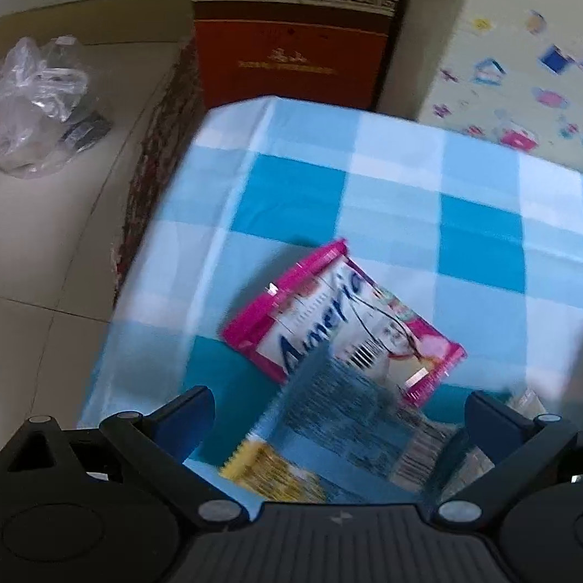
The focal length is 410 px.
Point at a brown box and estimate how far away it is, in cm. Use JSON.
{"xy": [296, 5], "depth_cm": 31.9}
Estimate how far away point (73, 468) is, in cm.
6.2
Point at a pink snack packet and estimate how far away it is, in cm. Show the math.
Location: (323, 299)
Endpoints: (275, 281), (408, 403)
Size in pixels = √((408 - 275)² + (403 - 281)²) = 180 px
True size ≈ 7.8 cm
Depth = focal length · true size / size in pixels = 410 · 7.8 / 180 = 17.8 cm
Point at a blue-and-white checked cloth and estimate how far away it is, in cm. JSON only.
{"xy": [530, 261], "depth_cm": 21.4}
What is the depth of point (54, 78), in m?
0.38
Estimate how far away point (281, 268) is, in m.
0.19
